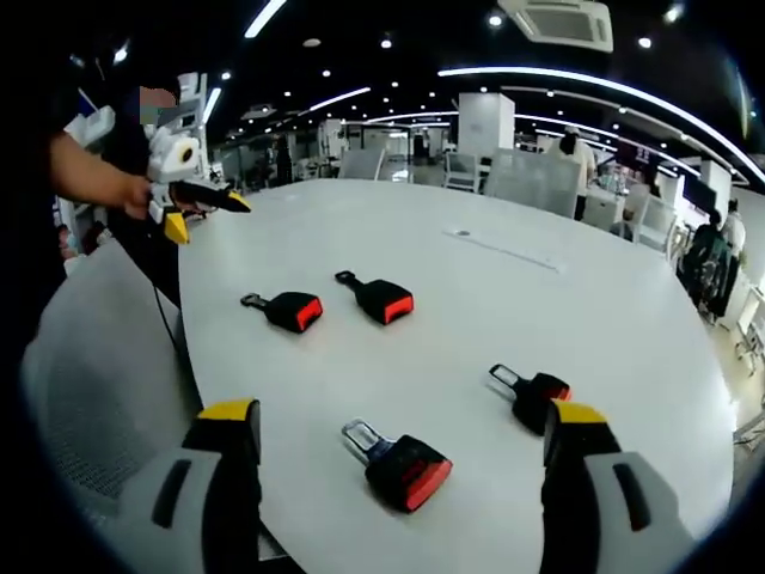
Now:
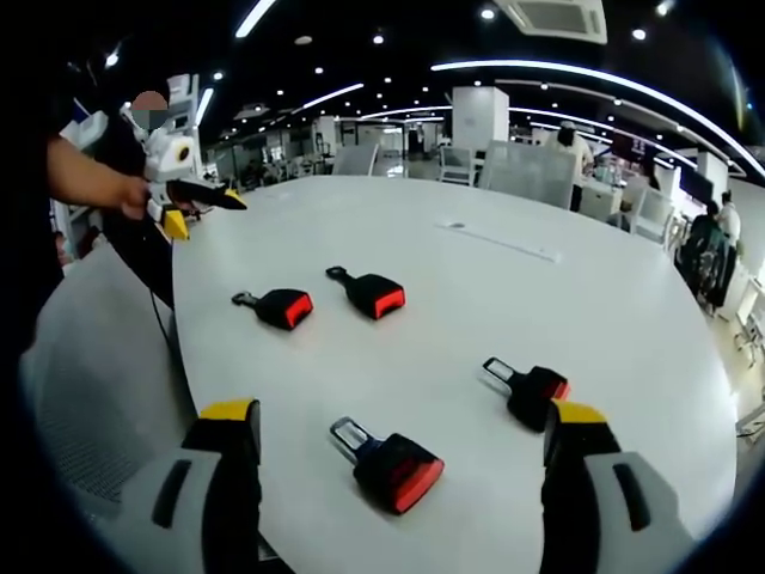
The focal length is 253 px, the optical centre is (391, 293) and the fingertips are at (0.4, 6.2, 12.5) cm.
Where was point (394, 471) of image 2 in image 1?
[404, 471]
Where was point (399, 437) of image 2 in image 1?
[410, 438]
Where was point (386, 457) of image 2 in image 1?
[397, 458]
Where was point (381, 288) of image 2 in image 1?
[391, 294]
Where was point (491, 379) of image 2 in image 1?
[498, 385]
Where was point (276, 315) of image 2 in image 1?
[286, 317]
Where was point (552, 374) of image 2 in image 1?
[555, 381]
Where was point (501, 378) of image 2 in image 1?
[507, 384]
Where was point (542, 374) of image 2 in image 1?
[545, 380]
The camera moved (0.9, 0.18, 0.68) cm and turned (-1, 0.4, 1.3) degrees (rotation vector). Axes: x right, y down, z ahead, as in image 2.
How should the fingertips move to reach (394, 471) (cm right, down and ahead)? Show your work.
Same point in image 1: (404, 471)
Lens distortion: too large to triangulate
Depth by eye ≈ 13.1 cm
Right of the camera ≈ 0.2 cm
Down from the camera ≈ 11.3 cm
Offset = (right, down, depth) - fingertips = (0.2, 11.3, 13.1) - (0.4, 6.2, 12.5) = (-0.2, 5.1, 0.6) cm
If I closed now, would that point be between the fingertips? no
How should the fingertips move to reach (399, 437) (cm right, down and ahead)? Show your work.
Same point in image 1: (410, 438)
Lens distortion: too large to triangulate
Depth by eye ≈ 15.7 cm
Right of the camera ≈ 0.6 cm
Down from the camera ≈ 10.1 cm
Offset = (right, down, depth) - fingertips = (0.6, 10.1, 15.7) - (0.4, 6.2, 12.5) = (0.2, 3.9, 3.2) cm
If I closed now, would that point be between the fingertips? no
